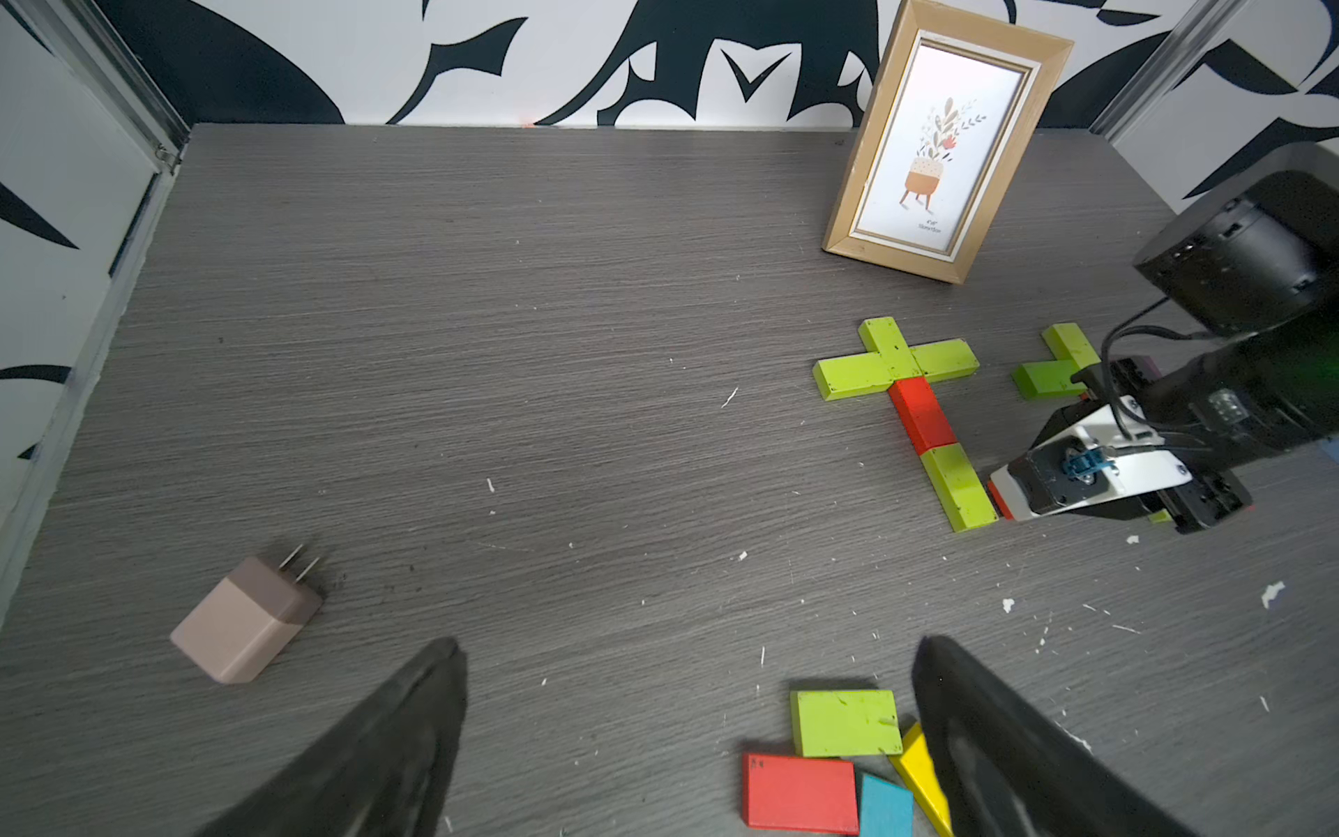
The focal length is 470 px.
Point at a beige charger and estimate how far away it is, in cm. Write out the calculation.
Pixel: (246, 621)
Edge pixels: (222, 579), (287, 642)
Size in the image = √((287 - 222)² + (642 - 579)²) = 91 px
True size ≈ 4.6 cm
Depth = focal length × true size / size in the image = 470 × 4.6 / 91 = 23.8 cm
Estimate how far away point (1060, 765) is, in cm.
6.3
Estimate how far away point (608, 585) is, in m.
0.298
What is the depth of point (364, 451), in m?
0.317
